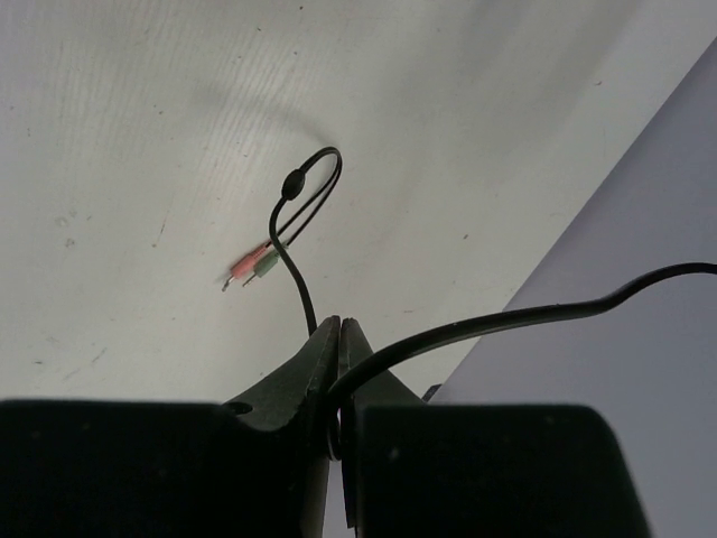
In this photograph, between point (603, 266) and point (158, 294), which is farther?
point (603, 266)

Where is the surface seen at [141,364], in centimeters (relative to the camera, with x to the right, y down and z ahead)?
(-17.6, 7.2, 35.3)

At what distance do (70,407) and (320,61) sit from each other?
281mm

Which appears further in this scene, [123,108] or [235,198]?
[235,198]

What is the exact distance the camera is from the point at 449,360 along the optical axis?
710mm

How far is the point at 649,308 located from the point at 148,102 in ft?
1.967

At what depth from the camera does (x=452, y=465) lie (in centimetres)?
3.1

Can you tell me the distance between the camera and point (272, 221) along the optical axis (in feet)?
1.091

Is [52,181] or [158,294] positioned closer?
[52,181]

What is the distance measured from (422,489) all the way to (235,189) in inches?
11.52

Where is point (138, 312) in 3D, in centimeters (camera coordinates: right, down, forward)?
(-16.1, 2.7, 31.8)

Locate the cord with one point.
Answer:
[504,319]

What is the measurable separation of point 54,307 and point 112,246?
0.057 meters

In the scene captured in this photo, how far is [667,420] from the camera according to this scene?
1.759ft

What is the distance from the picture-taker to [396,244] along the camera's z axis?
436 millimetres

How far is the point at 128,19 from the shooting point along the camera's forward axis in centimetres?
20.8

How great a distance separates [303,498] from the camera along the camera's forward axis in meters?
0.063

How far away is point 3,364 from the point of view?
0.938 feet
